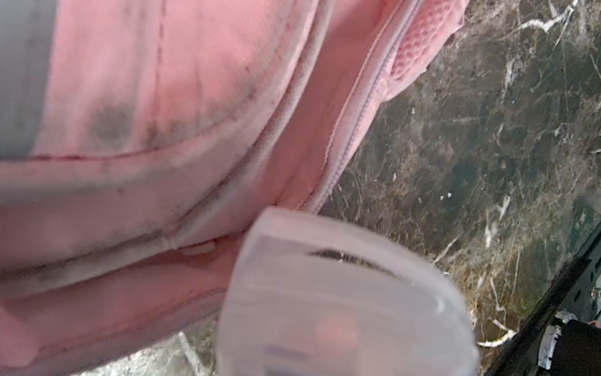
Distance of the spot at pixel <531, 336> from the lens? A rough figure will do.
331 mm.
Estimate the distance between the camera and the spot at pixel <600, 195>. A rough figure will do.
407 mm.
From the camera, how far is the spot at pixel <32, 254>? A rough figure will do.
86 mm.
